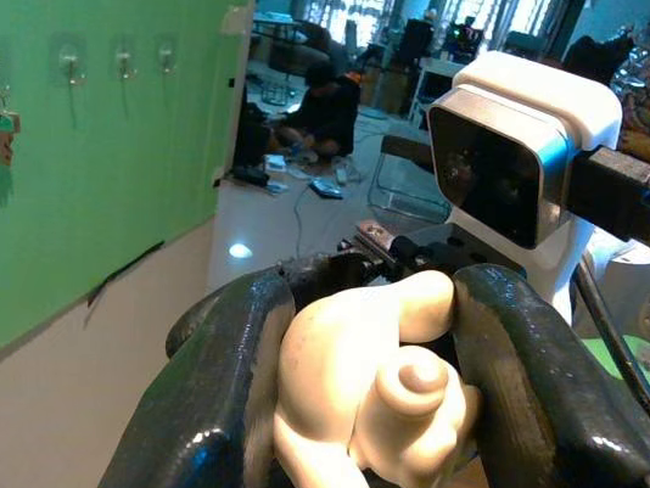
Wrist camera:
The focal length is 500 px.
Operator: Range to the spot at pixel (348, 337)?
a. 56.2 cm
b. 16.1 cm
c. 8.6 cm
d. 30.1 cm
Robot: c
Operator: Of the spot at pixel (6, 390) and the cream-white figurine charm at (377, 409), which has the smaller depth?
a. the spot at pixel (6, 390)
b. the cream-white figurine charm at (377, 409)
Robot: b
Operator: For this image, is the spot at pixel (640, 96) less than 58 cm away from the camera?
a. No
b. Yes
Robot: a
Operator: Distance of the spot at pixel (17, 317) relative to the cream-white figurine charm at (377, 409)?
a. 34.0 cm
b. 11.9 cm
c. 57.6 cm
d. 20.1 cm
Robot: c
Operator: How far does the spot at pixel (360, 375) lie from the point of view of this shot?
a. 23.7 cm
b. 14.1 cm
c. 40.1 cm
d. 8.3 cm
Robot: d
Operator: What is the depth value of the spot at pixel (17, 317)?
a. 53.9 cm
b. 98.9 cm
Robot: a
